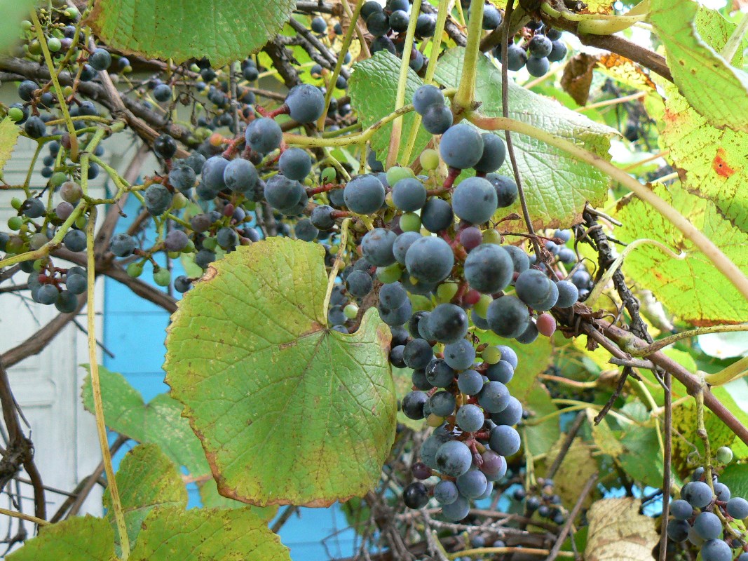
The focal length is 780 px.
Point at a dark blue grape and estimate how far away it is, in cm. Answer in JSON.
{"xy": [489, 268], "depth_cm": 21.1}
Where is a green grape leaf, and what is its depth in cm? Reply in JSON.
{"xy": [280, 379], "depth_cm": 25.9}
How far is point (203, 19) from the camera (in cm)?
27.7
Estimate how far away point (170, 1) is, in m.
0.271
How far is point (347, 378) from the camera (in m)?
0.266
